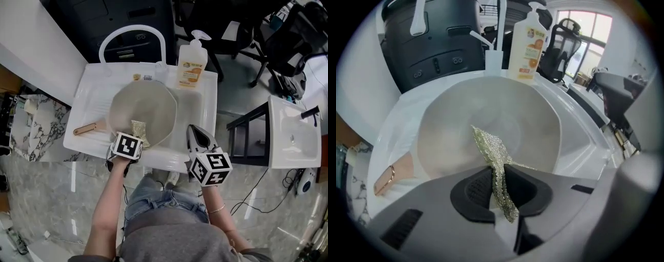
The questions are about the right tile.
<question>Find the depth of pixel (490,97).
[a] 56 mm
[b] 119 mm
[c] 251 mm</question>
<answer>c</answer>
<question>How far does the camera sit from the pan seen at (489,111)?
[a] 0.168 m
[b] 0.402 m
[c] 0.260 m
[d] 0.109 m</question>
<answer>c</answer>
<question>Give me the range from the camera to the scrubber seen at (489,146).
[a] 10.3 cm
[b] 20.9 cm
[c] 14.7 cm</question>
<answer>a</answer>
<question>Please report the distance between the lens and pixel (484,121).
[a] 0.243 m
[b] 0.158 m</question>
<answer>a</answer>
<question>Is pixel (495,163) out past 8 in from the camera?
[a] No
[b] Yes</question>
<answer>a</answer>
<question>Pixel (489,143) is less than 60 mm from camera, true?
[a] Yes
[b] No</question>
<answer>b</answer>
